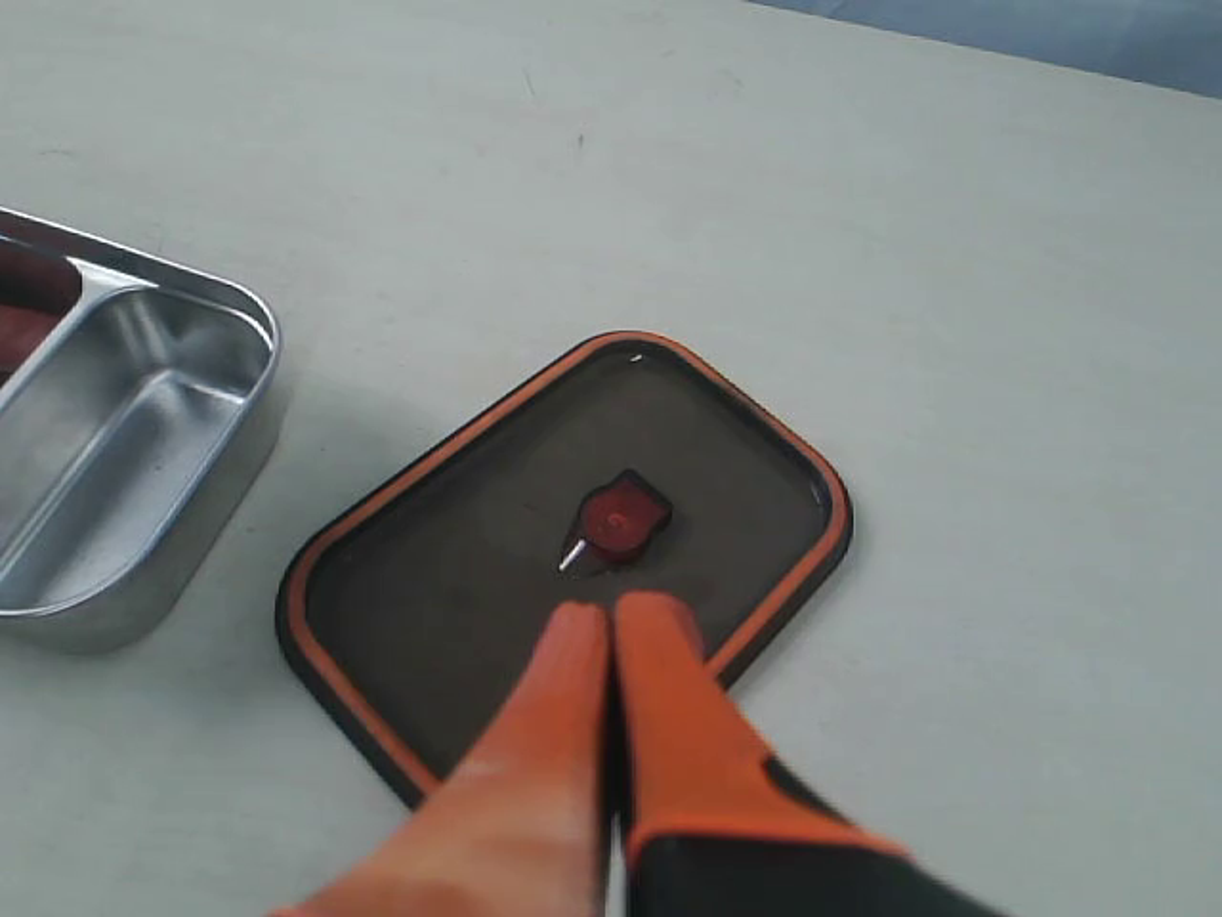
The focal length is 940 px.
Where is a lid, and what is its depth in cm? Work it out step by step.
Location: (625, 472)
Edges: (347, 731), (779, 422)
Size in the image = sqrt((779 - 347)**2 + (731 - 422)**2) = 531 px
Physical size ~ 22.0 cm
Depth = focal length * physical size / size in the image = 940 * 22.0 / 531 = 38.9 cm
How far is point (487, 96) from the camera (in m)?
0.56
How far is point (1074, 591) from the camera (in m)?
0.41
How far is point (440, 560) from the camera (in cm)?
37.7
